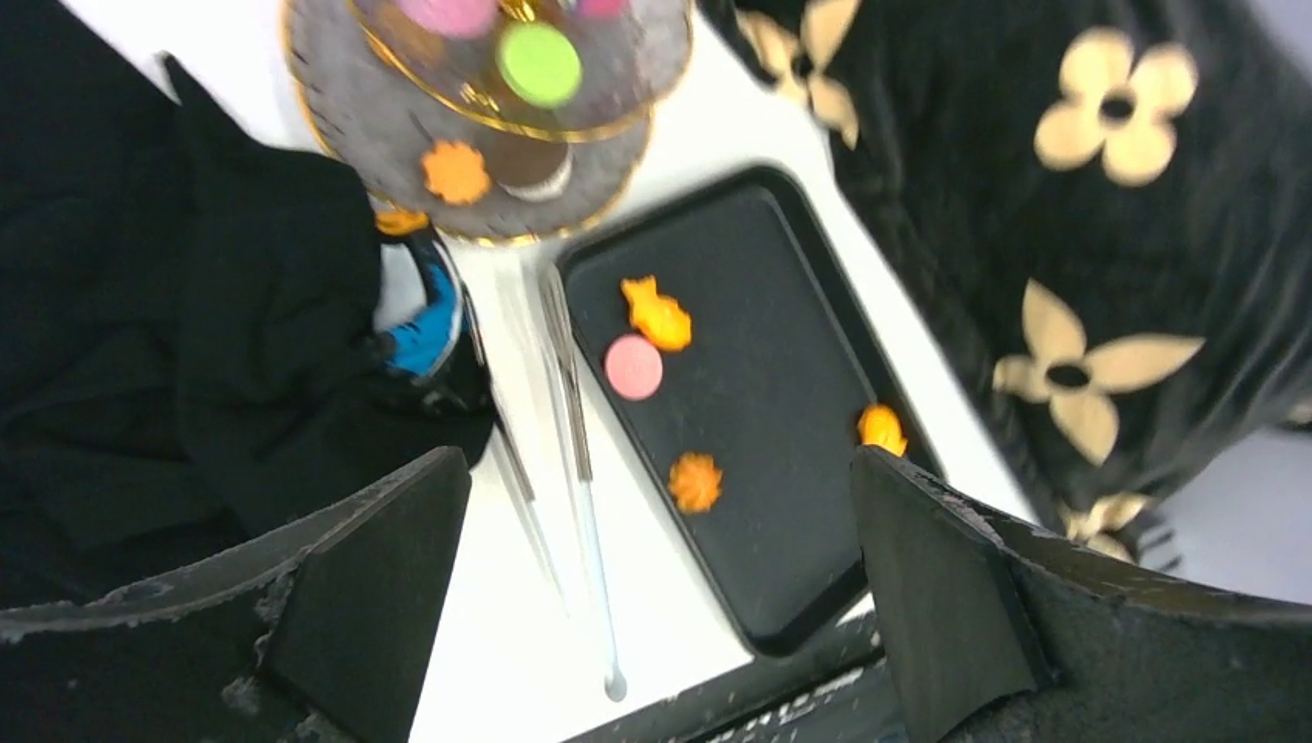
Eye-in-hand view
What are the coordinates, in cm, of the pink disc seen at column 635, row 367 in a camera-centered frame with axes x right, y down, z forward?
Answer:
(-2.3, -0.5, 48.6)
